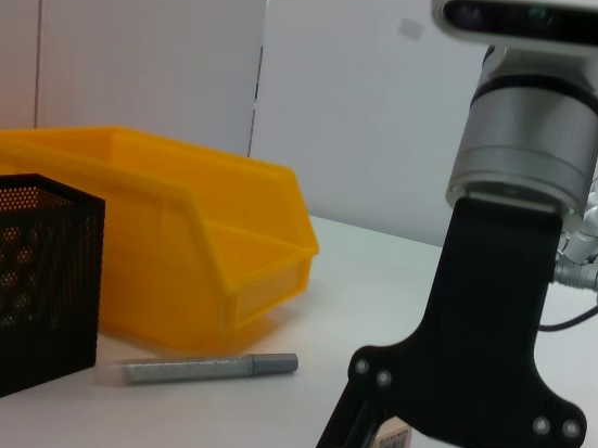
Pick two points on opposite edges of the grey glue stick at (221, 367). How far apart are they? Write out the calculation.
Actual size ≈ 12.9 cm
Endpoints: (96, 375), (298, 363)
Size in pixels = sqrt((298 - 96)^2 + (375 - 363)^2) = 202 px
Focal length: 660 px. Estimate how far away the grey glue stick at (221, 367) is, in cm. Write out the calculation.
Distance from the camera = focal length * actual size / size in pixels = 660 * 12.9 / 202 = 42.1 cm
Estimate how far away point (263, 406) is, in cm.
41.1
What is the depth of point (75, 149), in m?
0.553
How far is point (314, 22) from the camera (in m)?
0.881
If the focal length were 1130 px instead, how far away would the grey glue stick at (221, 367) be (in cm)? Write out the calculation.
Distance from the camera = focal length * actual size / size in pixels = 1130 * 12.9 / 202 = 72.2 cm
